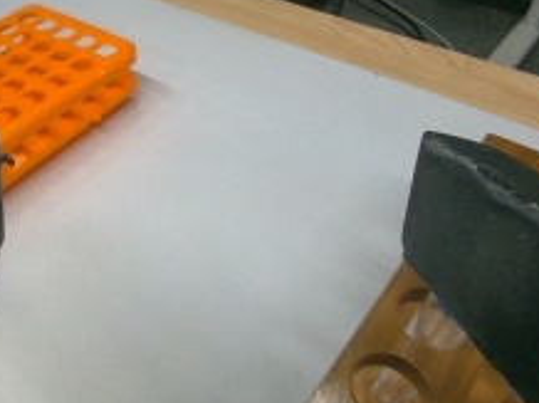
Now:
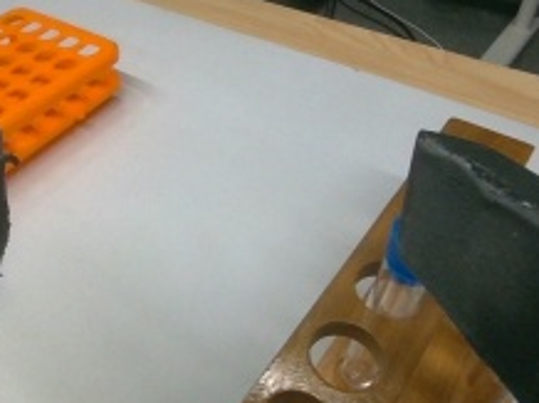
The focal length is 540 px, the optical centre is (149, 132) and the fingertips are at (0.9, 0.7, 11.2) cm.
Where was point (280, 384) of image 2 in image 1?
out of view
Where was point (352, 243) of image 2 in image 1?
[382, 261]
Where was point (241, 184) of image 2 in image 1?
[261, 192]
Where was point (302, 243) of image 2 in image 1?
[327, 256]
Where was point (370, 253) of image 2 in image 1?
[410, 279]
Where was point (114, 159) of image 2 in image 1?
[132, 163]
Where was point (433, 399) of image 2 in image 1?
out of view
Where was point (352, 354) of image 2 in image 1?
[384, 377]
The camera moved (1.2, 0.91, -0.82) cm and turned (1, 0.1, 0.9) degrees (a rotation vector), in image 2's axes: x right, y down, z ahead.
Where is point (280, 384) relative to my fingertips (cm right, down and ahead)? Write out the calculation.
Match in image 1: out of view, so can't triangulate
Depth by eye: about 16.2 cm
Right of the camera = (x - centre x) * depth / focal length = (280 - 149) * 16.2 / 540 = 3.9 cm
Down from the camera = (y - centre y) * depth / focal length = (384 - 132) * 16.2 / 540 = 7.6 cm
From the fingertips = (right, down, depth) - fingertips = (3.9, 7.6, 16.2) - (0.9, 0.7, 11.2) = (3.0, 6.9, 5.0) cm
Would closing now pinch that exact spot? no
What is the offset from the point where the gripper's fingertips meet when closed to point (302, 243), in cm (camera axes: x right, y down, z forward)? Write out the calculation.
Match in image 1: (327, 256)
Lens distortion: small
With the camera's turn undone = (327, 256) rotated by (-1, -0.1, -0.9) degrees = (329, 263)
Disparity in x = 329 - 302 = 27 px
Pixels from centre = 329 - 149 = 180 px
Depth = (focal length * move right - pixels from centre * move ahead) / disparity = (540 * 1.2 - 180 * (-0.82)) / 27 = (648 - (-147.6)) / 27 = 795.6 / 27 = 29.5 cm
Right of the camera = (x - centre x) * depth / focal length = (302 - 149) * 29.5 / 540 = 8.4 cm
Down from the camera = (y - centre y) * depth / focal length = (243 - 132) * 29.5 / 540 = 6.1 cm
From the fingertips = (right, down, depth) - fingertips = (8.4, 6.1, 29.5) - (0.9, 0.7, 11.2) = (7.5, 5.4, 18.3) cm
Would closing now pinch that exact spot? no
